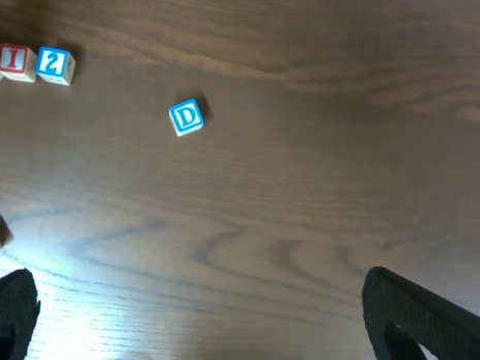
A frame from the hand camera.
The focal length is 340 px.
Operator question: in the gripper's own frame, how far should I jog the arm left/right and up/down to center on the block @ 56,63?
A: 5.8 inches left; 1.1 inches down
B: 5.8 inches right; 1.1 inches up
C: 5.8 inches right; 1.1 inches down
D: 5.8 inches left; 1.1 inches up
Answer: D: 5.8 inches left; 1.1 inches up
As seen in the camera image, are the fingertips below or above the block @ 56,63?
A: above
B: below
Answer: B: below
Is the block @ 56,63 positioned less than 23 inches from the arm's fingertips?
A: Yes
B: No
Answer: A: Yes
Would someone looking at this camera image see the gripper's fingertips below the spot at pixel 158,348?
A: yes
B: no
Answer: B: no
